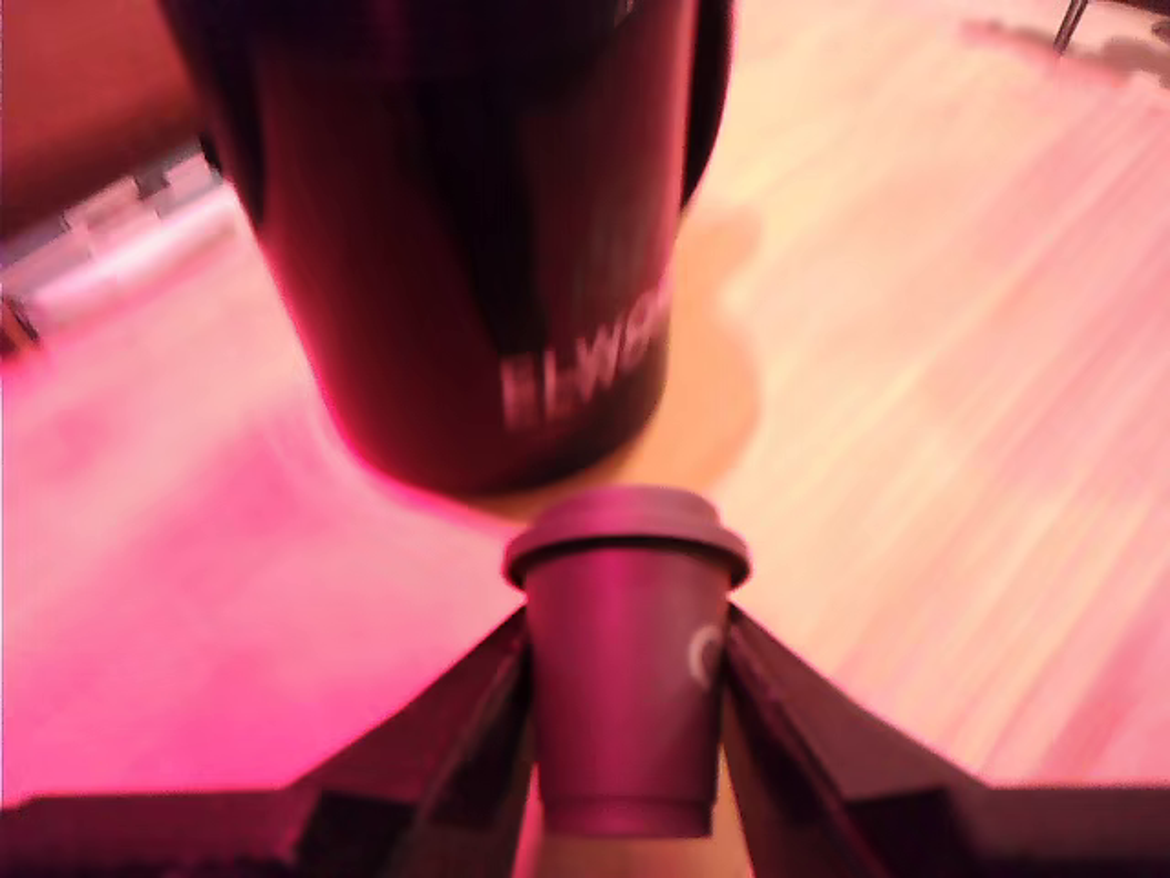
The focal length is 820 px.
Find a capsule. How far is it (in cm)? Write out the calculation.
Pixel: (627, 677)
Opposite edges: (627, 487), (627, 838)
Apparent size = 838 - 487 = 351 px
Actual size ~ 4.1 cm
Distance = focal length * actual size / apparent size = 820 * 4.1 / 351 = 9.6 cm
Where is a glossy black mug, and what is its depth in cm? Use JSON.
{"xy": [467, 238], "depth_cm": 12.2}
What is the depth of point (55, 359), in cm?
20.4
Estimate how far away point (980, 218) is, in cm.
22.6
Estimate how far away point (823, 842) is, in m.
0.077
